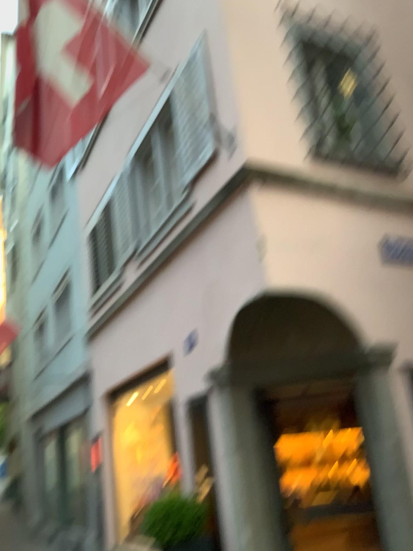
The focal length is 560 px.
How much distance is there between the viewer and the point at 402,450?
4343 millimetres

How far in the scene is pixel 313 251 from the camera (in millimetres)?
4585

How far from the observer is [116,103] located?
4417 millimetres

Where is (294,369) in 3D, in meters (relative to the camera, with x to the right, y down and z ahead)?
(0.77, 0.81, 4.86)

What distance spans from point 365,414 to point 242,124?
262 centimetres

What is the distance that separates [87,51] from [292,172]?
6.27ft

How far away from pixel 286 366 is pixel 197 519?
4.86ft

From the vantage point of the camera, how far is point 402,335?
4.73 m

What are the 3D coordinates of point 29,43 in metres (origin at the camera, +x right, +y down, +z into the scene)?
(-1.32, -1.73, 4.27)

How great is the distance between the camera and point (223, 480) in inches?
180

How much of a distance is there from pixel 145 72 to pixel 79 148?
109 cm

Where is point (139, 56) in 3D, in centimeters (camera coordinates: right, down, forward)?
(-57, -186, 488)

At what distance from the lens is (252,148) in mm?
4698

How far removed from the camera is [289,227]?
15.0ft

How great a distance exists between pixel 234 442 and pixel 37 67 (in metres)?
3.29

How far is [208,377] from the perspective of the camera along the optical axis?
489cm

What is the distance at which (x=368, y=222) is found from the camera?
491 centimetres

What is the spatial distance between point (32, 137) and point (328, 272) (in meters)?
2.49
